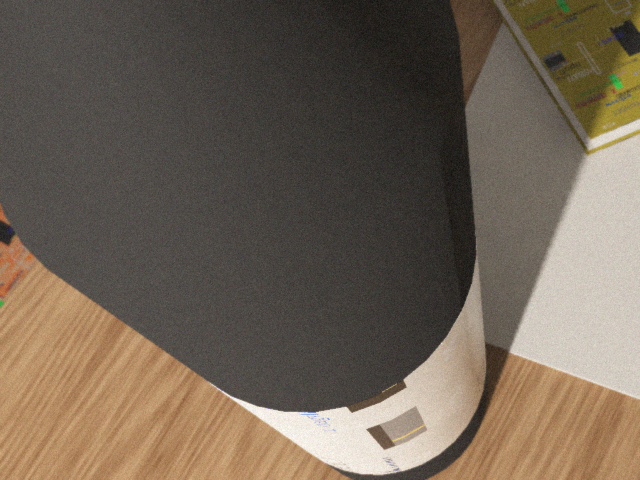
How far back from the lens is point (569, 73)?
Approx. 370 mm
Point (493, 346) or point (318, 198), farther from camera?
Point (493, 346)
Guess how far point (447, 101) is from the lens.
Approx. 122 mm
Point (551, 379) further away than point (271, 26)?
Yep
